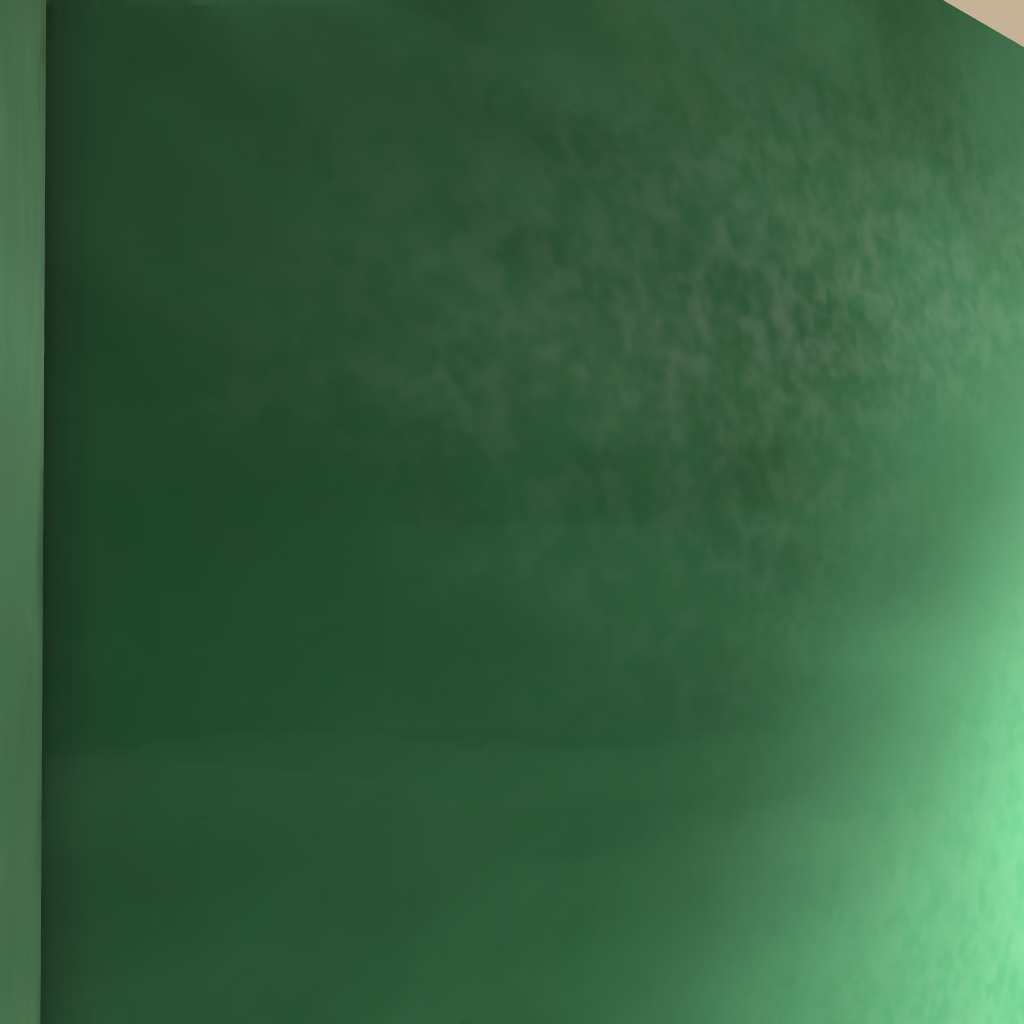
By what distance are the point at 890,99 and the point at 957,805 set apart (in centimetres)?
122.0

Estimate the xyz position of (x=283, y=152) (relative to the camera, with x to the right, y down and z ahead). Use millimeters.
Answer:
(-235, -370, 775)

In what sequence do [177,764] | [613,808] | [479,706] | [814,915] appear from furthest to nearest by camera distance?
[814,915], [613,808], [479,706], [177,764]

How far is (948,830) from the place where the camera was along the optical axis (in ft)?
4.14

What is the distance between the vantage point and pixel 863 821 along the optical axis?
115.6 cm

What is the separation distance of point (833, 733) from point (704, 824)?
279 mm

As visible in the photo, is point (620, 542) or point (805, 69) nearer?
point (620, 542)

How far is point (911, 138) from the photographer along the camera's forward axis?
1.34 meters

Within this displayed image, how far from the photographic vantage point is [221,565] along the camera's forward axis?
0.72 meters

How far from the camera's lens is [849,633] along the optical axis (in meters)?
1.17

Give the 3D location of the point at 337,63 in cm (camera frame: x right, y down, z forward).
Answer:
(-18.8, -48.2, 81.1)

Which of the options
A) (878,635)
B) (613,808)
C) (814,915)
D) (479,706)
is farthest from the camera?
(878,635)

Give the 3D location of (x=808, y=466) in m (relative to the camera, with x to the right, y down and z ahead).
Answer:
(0.451, -0.069, 1.146)

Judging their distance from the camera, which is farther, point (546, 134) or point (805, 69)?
point (805, 69)

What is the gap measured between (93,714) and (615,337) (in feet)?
2.35

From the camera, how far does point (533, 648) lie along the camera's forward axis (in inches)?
34.85

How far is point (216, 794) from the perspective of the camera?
2.313 feet

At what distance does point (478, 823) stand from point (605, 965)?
10.22 inches

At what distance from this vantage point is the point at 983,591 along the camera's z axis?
1358 mm

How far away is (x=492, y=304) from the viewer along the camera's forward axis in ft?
2.91

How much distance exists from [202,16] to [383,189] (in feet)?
0.75

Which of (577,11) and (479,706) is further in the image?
(577,11)

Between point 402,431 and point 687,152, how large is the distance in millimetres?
606
